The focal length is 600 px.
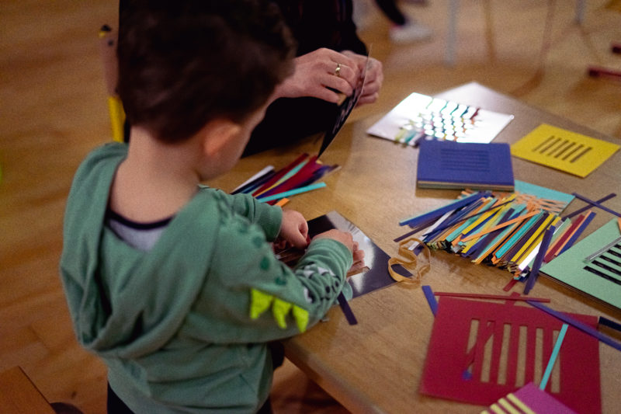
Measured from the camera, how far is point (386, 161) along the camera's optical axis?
132 centimetres

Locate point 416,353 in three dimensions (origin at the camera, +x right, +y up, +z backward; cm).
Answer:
(15, -21, -85)

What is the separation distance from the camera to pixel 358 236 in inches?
42.8

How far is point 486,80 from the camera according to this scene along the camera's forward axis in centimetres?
332

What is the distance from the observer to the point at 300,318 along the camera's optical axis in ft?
2.65

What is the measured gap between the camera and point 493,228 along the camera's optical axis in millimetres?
1071

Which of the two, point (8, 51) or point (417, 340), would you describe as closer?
point (417, 340)

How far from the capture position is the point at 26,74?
3.53 metres

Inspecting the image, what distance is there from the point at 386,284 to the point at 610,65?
303 centimetres

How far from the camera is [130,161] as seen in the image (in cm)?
80

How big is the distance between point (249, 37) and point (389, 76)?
2.74 meters

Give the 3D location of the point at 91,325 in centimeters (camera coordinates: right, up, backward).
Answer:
(-30, -16, -81)

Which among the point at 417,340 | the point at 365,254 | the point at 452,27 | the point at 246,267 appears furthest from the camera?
the point at 452,27

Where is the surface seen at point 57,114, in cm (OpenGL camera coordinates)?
(-132, 48, -313)

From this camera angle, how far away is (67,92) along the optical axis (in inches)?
132

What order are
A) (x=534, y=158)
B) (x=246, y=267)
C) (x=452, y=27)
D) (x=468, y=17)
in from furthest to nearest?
(x=468, y=17), (x=452, y=27), (x=534, y=158), (x=246, y=267)

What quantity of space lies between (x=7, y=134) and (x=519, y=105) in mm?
2474

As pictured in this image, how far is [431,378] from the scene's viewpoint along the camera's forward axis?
810 millimetres

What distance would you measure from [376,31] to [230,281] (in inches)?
137

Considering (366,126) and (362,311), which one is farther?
(366,126)

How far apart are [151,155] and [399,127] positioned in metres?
0.79

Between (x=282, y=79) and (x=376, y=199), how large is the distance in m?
0.47

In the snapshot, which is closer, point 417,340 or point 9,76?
point 417,340
